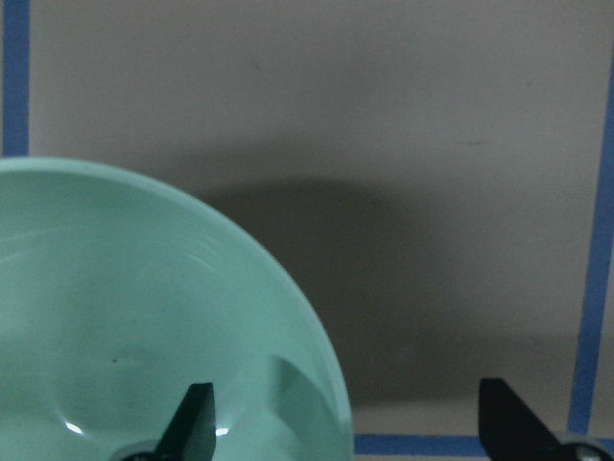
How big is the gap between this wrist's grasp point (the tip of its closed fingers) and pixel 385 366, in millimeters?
31

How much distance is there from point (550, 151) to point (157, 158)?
155mm

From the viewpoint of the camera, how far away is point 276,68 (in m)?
0.170

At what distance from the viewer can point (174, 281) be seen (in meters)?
0.167

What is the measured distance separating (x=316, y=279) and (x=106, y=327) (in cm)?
8.2

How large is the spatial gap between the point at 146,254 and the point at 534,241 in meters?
0.153

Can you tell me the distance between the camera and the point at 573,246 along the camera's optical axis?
183 mm

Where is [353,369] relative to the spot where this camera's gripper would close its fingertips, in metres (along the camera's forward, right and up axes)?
(0.024, 0.006, 0.001)

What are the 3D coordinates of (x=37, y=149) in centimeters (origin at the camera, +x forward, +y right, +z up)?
(16.9, -10.4, 3.2)

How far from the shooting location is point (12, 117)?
16.7 centimetres

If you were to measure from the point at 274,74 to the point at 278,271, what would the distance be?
75 mm

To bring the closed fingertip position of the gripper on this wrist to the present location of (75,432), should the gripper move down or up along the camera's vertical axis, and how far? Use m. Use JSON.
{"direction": "down", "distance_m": 0.019}

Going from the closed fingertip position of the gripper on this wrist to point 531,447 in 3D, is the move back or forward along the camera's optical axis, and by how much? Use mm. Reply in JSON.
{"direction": "back", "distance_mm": 49}

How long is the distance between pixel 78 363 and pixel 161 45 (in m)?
0.124

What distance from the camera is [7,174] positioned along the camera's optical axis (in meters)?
0.120

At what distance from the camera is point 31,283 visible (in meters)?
0.158

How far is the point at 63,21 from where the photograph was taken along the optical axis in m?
0.164

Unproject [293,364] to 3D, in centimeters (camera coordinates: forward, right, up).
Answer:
(16.1, -0.6, -4.8)

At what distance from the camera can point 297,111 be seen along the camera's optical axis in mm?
172

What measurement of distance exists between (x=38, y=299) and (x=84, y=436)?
0.185ft

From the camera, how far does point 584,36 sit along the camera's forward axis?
0.568ft

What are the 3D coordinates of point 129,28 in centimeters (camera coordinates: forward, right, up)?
(16.6, -6.7, 7.6)
